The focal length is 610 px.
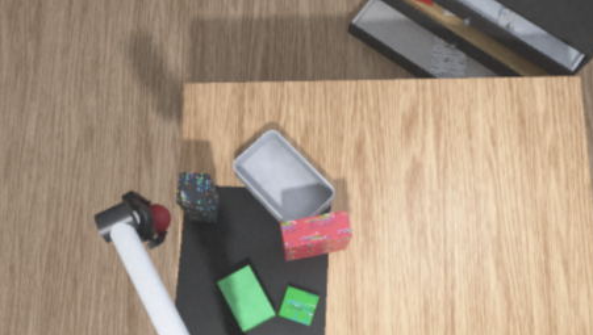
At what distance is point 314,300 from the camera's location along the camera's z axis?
150.3 centimetres

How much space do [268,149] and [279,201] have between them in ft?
0.484

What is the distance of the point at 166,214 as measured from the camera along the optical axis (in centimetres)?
133.3

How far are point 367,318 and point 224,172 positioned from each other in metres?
0.529

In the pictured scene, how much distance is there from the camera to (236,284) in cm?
148.5

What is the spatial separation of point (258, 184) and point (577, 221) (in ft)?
2.650

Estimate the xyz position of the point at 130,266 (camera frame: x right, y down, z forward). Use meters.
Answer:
(-0.278, 0.165, 0.999)

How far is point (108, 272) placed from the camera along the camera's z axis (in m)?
2.311

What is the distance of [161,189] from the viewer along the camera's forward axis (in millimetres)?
2411

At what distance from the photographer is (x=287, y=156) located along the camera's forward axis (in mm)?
1639

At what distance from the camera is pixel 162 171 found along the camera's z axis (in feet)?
7.984

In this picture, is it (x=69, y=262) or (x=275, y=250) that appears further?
(x=69, y=262)

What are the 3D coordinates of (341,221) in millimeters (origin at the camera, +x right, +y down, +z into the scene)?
(100, 123, 1394)

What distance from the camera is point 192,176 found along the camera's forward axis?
4.631ft

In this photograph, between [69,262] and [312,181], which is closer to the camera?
[312,181]

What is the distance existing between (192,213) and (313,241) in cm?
32.5
